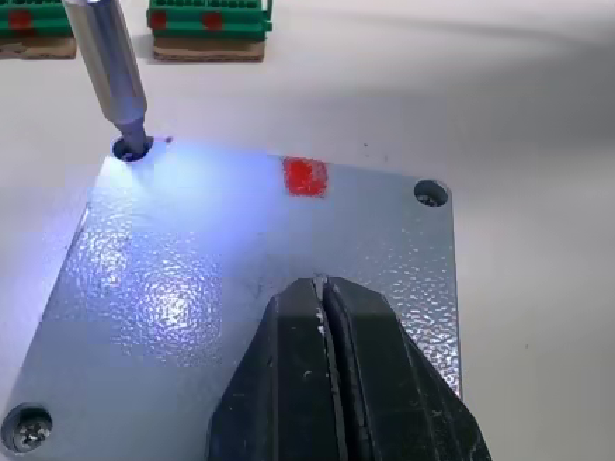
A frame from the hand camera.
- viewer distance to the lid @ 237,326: 4 in.
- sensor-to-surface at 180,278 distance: 4 in.
